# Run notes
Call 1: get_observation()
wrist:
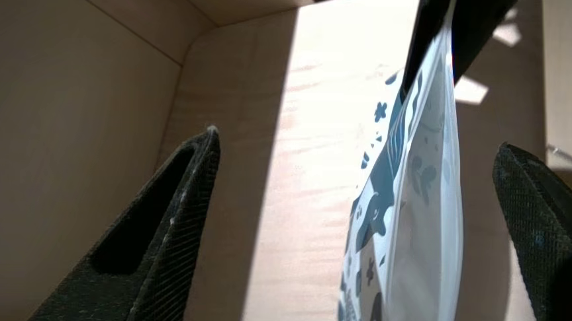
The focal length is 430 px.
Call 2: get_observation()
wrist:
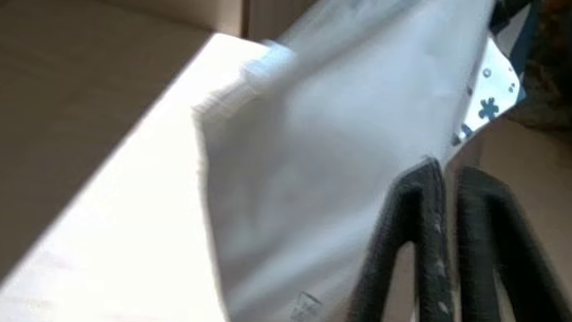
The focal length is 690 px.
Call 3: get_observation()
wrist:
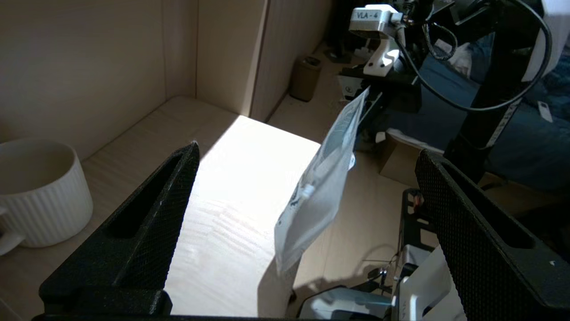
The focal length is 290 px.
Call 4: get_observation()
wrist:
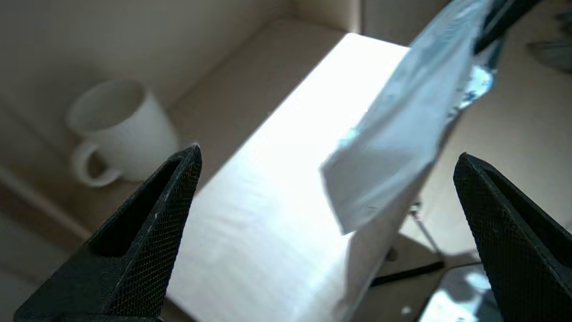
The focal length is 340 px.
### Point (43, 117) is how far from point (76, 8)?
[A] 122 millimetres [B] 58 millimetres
A

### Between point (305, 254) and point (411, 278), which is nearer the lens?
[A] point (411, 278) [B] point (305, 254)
B

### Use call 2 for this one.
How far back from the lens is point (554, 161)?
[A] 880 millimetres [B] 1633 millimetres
B

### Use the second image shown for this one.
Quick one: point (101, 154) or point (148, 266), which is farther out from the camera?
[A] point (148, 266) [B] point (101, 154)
B

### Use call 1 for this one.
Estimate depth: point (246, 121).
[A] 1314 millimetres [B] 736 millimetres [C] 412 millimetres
C

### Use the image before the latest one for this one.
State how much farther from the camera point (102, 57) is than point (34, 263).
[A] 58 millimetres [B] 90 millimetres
B

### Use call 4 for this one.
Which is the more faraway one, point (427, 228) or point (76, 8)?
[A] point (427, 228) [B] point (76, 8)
A

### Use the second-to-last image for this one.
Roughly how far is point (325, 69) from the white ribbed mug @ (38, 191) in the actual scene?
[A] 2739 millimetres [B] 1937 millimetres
A

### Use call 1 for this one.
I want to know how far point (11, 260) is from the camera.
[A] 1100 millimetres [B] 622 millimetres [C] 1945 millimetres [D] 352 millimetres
D

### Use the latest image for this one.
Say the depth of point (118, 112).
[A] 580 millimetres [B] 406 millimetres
B

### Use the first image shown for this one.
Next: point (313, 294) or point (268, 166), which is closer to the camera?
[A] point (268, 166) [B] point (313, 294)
B

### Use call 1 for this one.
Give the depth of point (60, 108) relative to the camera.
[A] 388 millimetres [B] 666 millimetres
A

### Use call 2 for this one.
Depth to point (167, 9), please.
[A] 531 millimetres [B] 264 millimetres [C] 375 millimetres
A

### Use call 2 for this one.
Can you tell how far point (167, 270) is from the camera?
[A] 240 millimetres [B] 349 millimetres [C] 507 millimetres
B

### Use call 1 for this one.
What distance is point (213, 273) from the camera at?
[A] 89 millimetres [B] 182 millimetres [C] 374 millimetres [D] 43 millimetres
C

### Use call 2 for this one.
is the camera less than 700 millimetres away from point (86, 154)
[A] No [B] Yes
B

